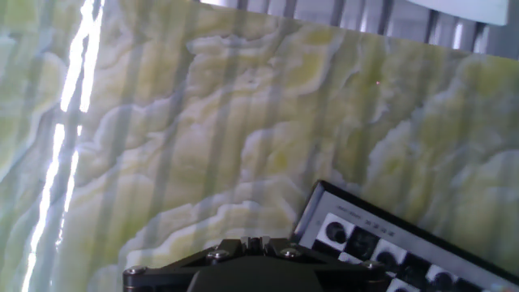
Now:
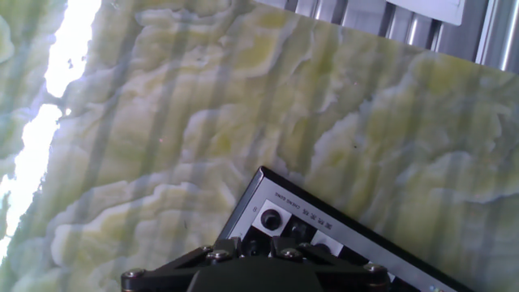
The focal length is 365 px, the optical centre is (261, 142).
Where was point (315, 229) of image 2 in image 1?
[379, 237]
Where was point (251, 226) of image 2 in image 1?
[316, 240]
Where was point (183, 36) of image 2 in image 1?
[234, 61]
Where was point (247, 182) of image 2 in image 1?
[307, 197]
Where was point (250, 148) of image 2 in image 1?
[306, 163]
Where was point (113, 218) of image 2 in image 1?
[182, 240]
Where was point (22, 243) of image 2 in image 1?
[96, 271]
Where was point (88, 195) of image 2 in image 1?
[156, 220]
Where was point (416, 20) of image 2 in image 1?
[460, 24]
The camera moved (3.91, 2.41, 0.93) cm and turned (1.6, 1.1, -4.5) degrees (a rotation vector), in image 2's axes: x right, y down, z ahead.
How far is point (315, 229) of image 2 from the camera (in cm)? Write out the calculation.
Same point in image 1: (379, 237)
Lens distortion: small
Corrected for the turn = (379, 237) rotated by (-1.6, -1.1, 4.5) degrees = (364, 256)
Disparity in x = 364 - 315 = 49 px
Pixels from centre = 364 - 261 = 103 px
Depth = (focal length * move right - pixels from centre * move ahead) / disparity = (365 * 3.91 - 103 * 0.93) / 49 = (1427.15 - 95.79) / 49 = 1331.36 / 49 = 27.2 cm
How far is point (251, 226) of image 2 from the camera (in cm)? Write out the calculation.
Same point in image 1: (316, 240)
Lens distortion: small
Corrected for the turn = (316, 240) rotated by (-1.6, -1.1, 4.5) degrees = (301, 255)
Disparity in x = 301 - 251 = 50 px
Pixels from centre = 301 - 261 = 40 px
Depth = (focal length * move right - pixels from centre * move ahead) / disparity = (365 * 3.91 - 40 * 0.93) / 50 = (1427.15 - 37.2) / 50 = 1389.95 / 50 = 27.8 cm
